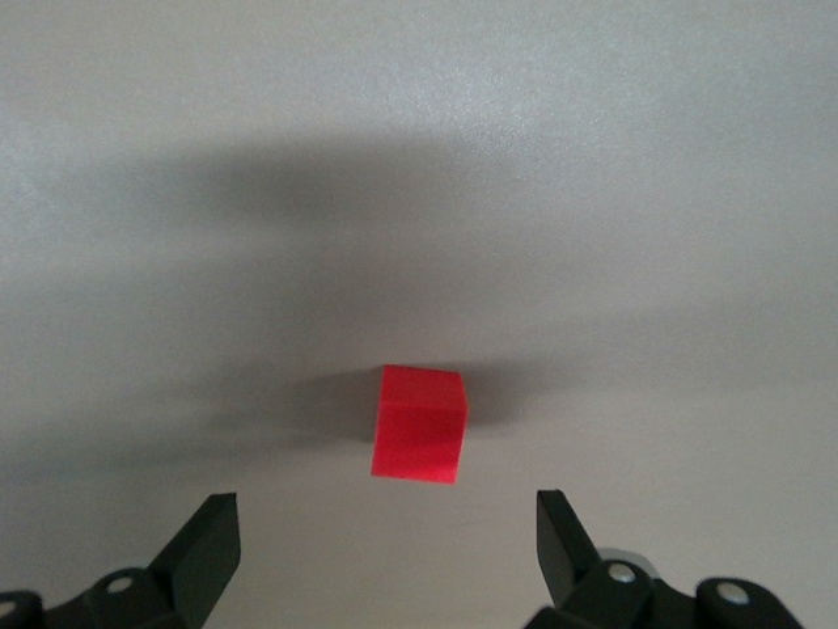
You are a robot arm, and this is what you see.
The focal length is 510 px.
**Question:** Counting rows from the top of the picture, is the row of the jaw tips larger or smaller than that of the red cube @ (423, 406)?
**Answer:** larger

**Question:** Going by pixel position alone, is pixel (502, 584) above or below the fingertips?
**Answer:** below

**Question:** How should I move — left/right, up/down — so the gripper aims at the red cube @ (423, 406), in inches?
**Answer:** right 0.5 inches; up 0.8 inches

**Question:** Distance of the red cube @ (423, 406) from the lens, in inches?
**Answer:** 7.8 inches

